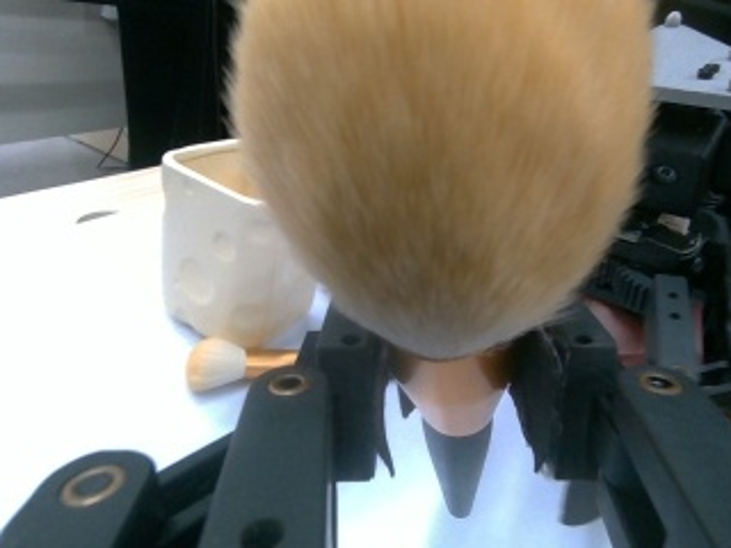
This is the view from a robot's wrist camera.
depth to the surface at (206,160) = 31.2 centimeters
the makeup brush @ (442,170) depth (from camera) = 5.1 centimeters
measured distance the surface at (560,272) to the makeup brush @ (442,170) = 2.1 centimeters
more distant of the surface at (227,240) / the surface at (560,272) = the surface at (227,240)
the surface at (145,400) camera range = 27.5 centimeters
the surface at (238,391) depth = 29.4 centimeters
